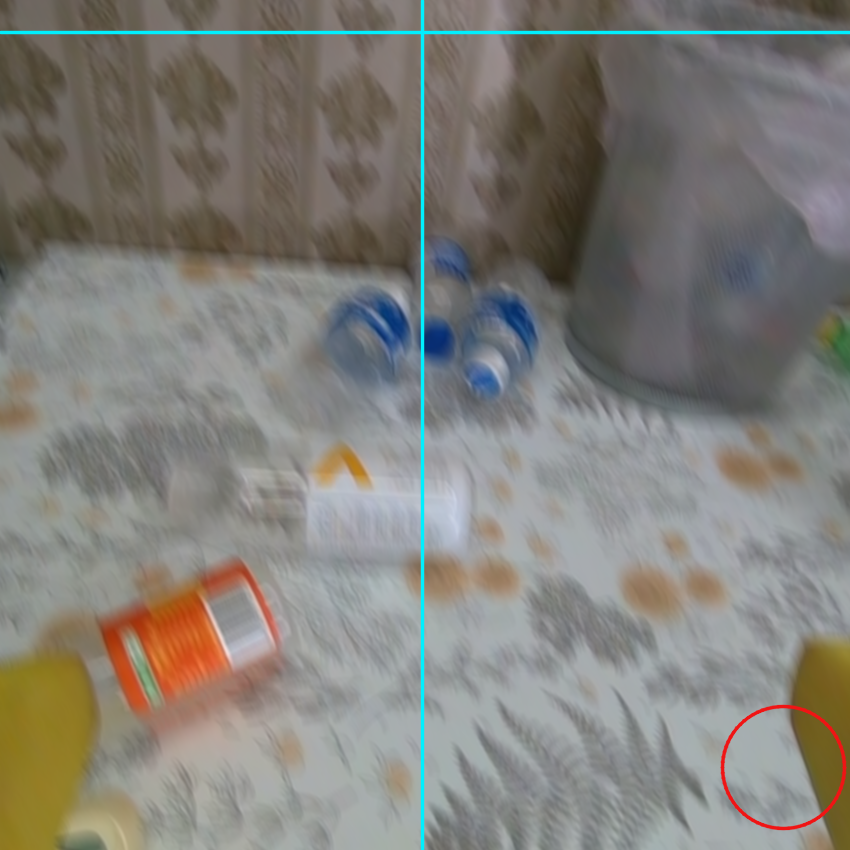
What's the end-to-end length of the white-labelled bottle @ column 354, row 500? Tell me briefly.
In real life, the white-labelled bottle @ column 354, row 500 is about 18.6 cm long.

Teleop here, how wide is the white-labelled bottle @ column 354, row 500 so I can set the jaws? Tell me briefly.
The breadth of the white-labelled bottle @ column 354, row 500 is about 6.3 cm.

